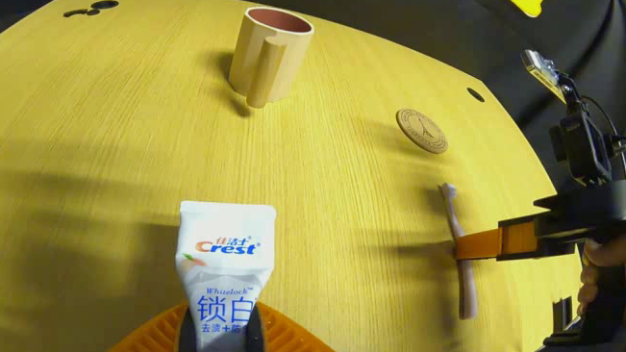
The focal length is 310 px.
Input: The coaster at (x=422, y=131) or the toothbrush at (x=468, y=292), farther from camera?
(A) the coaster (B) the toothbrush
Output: A
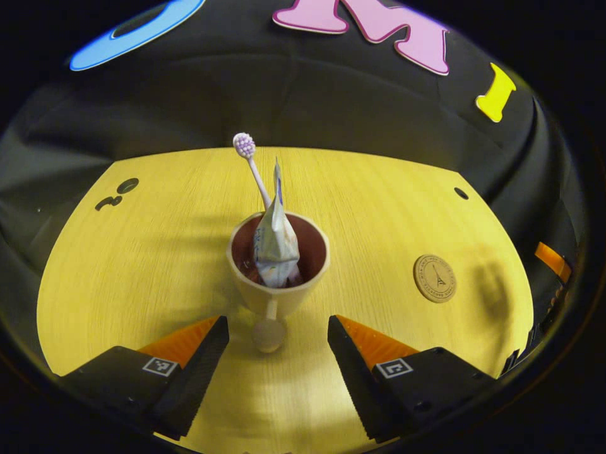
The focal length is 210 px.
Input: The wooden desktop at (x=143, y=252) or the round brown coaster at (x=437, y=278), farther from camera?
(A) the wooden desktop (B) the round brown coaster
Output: B
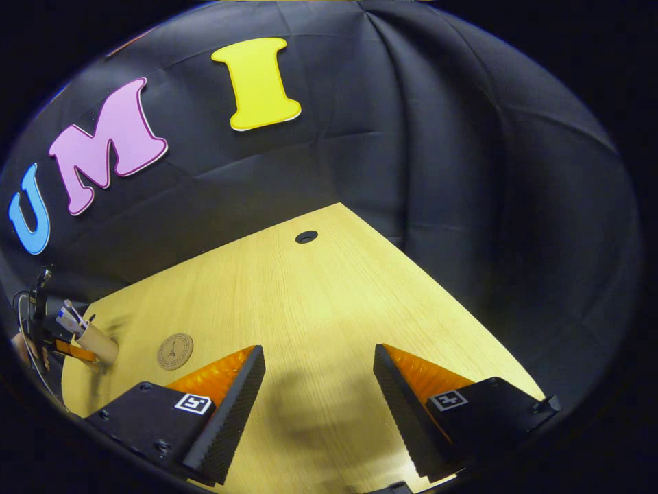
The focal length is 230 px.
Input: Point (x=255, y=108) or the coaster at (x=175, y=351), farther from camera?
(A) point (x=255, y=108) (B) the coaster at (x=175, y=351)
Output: A
